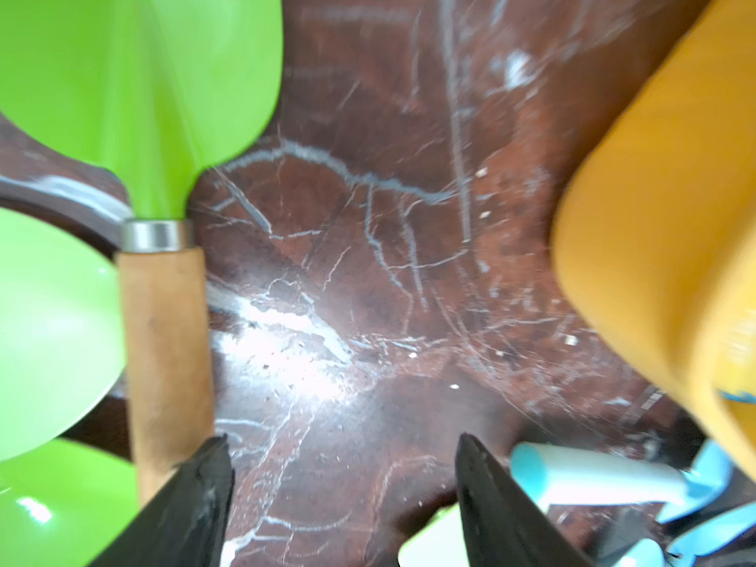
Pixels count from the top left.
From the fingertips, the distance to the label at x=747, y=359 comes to 6 inches.
